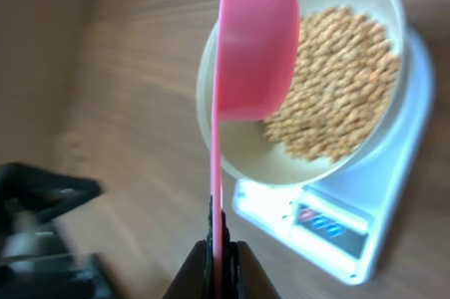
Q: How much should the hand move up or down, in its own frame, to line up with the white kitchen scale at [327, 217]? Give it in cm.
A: 10.6 down
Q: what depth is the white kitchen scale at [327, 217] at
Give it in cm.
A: 27.7
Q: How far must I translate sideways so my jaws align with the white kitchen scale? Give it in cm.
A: 8.9 to the right
